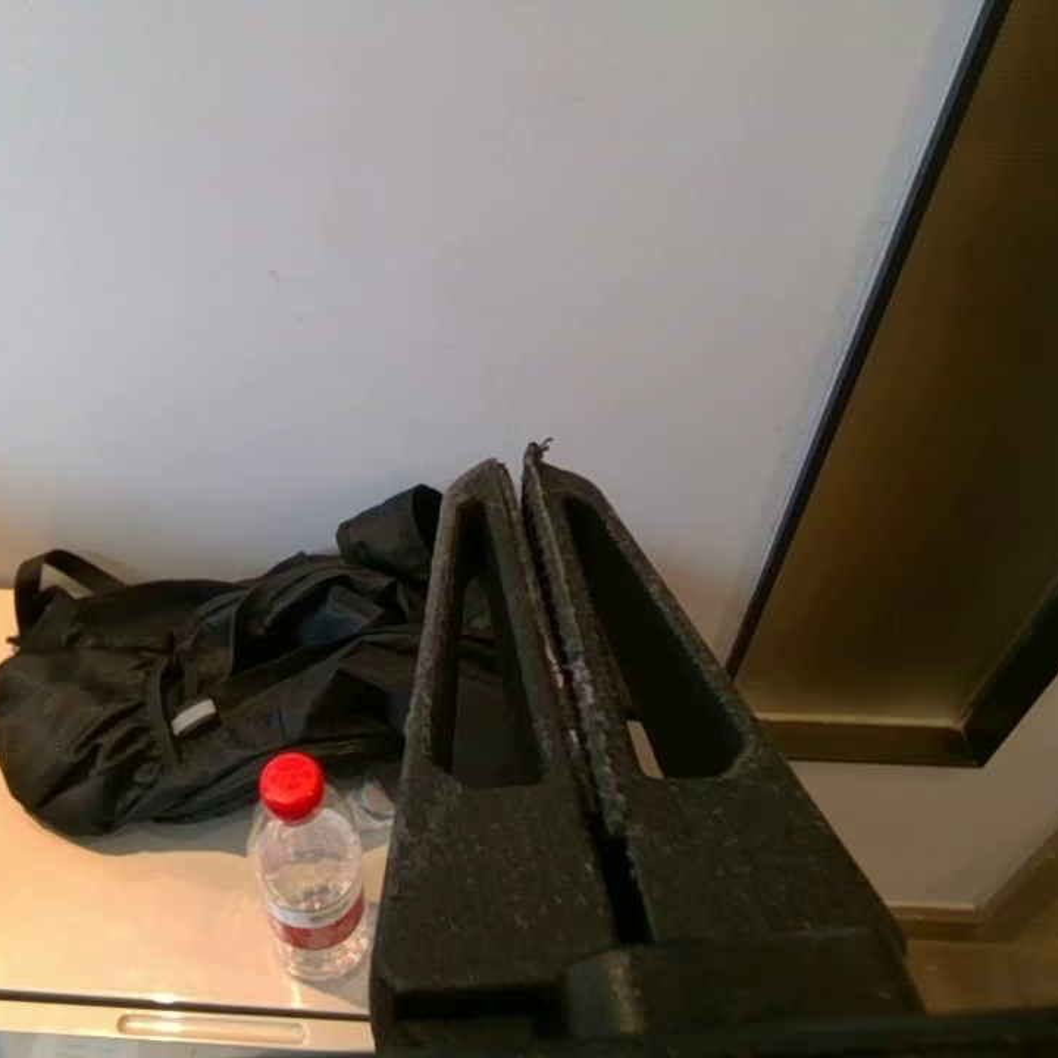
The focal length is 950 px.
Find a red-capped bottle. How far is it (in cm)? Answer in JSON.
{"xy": [310, 867], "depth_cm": 50.3}
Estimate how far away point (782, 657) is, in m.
0.906
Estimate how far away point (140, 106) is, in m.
0.532
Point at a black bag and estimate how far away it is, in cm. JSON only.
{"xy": [194, 691], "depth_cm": 66.9}
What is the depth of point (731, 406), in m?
0.659
